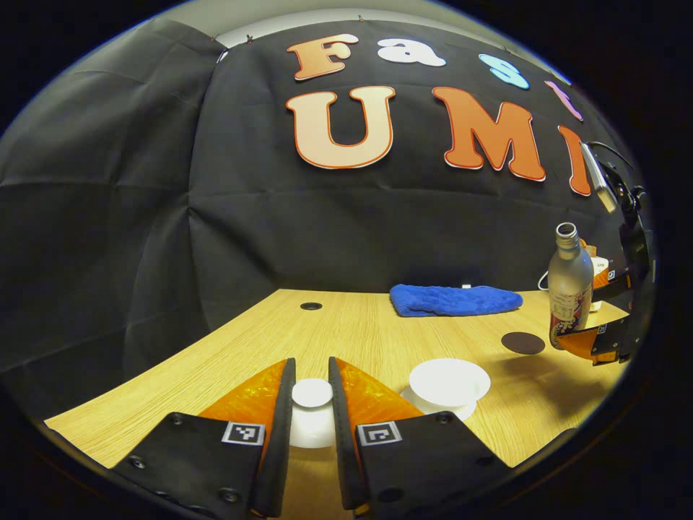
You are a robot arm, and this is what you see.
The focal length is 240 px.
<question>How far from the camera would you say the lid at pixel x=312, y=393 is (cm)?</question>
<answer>Maybe 9.6 cm.</answer>
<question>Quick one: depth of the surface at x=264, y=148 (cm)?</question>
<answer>Estimated at 57.5 cm.</answer>
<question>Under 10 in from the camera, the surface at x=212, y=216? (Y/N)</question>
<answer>N</answer>
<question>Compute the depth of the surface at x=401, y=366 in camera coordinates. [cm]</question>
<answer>About 30.2 cm.</answer>
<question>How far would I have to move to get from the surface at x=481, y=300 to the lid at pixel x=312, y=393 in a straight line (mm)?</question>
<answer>Looks like 539 mm.</answer>
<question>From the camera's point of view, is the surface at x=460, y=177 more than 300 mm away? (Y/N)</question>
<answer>Y</answer>
